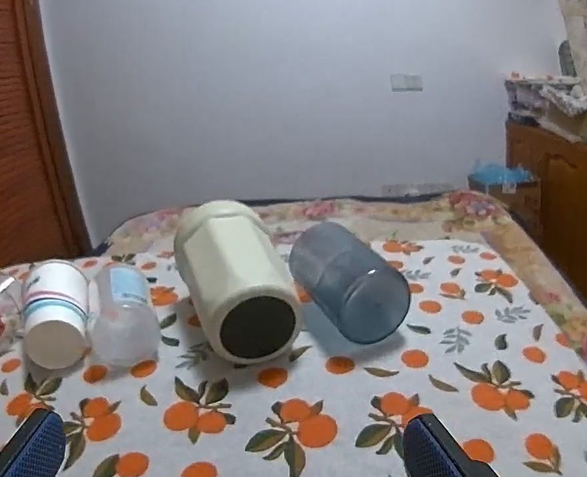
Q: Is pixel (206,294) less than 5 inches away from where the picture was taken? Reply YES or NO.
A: NO
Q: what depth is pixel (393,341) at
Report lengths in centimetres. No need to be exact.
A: Depth: 31 centimetres.
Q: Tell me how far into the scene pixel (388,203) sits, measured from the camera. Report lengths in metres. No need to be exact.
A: It's roughly 1.48 metres from the lens.
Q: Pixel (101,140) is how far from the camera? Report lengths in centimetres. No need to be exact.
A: The camera is 222 centimetres from pixel (101,140).
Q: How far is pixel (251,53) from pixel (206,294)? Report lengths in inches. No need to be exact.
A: My estimate is 81 inches.
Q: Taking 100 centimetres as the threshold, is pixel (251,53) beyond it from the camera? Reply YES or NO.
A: YES
